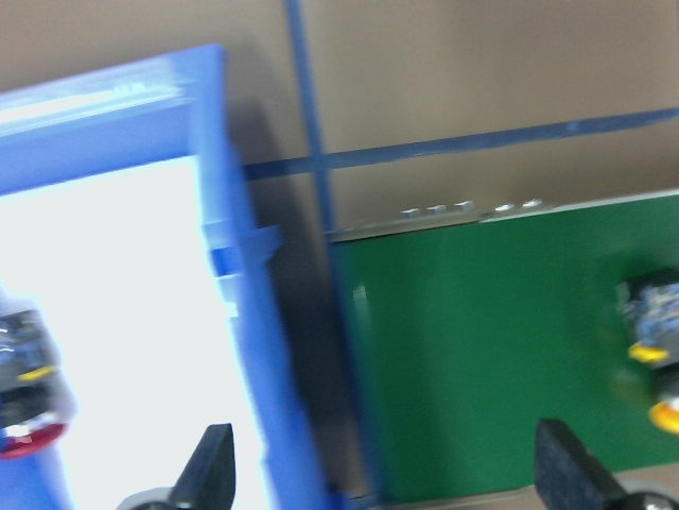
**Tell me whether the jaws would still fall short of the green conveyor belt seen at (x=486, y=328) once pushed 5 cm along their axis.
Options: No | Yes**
Yes

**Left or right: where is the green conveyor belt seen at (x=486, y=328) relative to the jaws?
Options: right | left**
right

